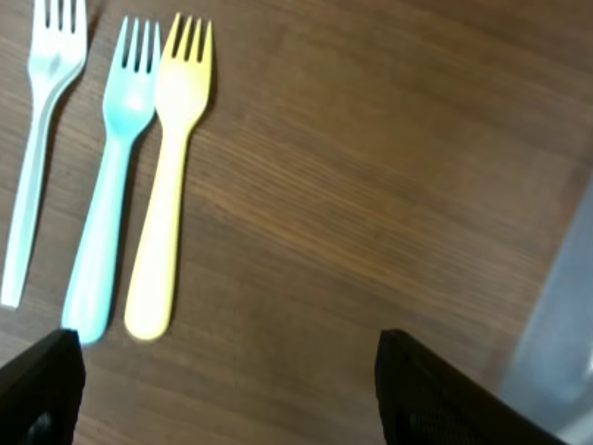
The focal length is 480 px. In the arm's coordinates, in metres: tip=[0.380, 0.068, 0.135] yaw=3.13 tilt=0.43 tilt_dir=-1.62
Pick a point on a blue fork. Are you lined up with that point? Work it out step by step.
Blue fork: pixel (131, 84)
Going straight down, the gripper lands at: (225, 244)
Gap right in the image ≈ -0.047 m
Gap up in the image ≈ 0.078 m
Image right, in the arm's axes = (cos(yaw), sin(yaw)) = (cos(3.13), sin(3.13)) = (-1.000, 0.012)
Image up, in the arm's axes = (-sin(yaw), cos(yaw)) = (-0.012, -1.000)
Move = gap right * image right + gap up * image up = -0.047 * (-1.000, 0.012) + 0.078 * (-0.012, -1.000) = (0.046, -0.079) m
Goal = tip + move = (0.380, 0.068) + (0.046, -0.079) = (0.426, -0.011) m
Length of the move = sqrt(0.046^2 + (-0.079)^2) = 0.091 m
Lined up (within 0.02 m)? 0.091 >= 0.02, so no
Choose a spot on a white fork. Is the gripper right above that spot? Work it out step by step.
White fork: pixel (59, 33)
Going straight down, the gripper lands at: (225, 244)
Gap right in the image ≈ -0.083 m
Gap up in the image ≈ 0.103 m
Image right, in the arm's axes = (cos(yaw), sin(yaw)) = (cos(3.13), sin(3.13)) = (-1.000, 0.012)
Image up, in the arm's axes = (-sin(yaw), cos(yaw)) = (-0.012, -1.000)
Move = gap right * image right + gap up * image up = -0.083 * (-1.000, 0.012) + 0.103 * (-0.012, -1.000) = (0.082, -0.104) m
Goal = tip + move = (0.380, 0.068) + (0.082, -0.104) = (0.462, -0.036) m
Length of the move = sqrt(0.082^2 + (-0.104)^2) = 0.132 m
Lined up (within 0.02 m)? 0.132 >= 0.02, so no
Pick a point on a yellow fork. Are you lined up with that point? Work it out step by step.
Yellow fork: pixel (182, 85)
Going straight down, the gripper lands at: (225, 244)
Gap right in the image ≈ -0.022 m
Gap up in the image ≈ 0.078 m
Image right, in the arm's axes = (cos(yaw), sin(yaw)) = (cos(3.13), sin(3.13)) = (-1.000, 0.012)
Image up, in the arm's axes = (-sin(yaw), cos(yaw)) = (-0.012, -1.000)
Move = gap right * image right + gap up * image up = -0.022 * (-1.000, 0.012) + 0.078 * (-0.012, -1.000) = (0.021, -0.078) m
Goal = tip + move = (0.380, 0.068) + (0.021, -0.078) = (0.401, -0.010) m
Length of the move = sqrt(0.021^2 + (-0.078)^2) = 0.081 m
Lined up (within 0.02 m)? 0.081 >= 0.02, so no
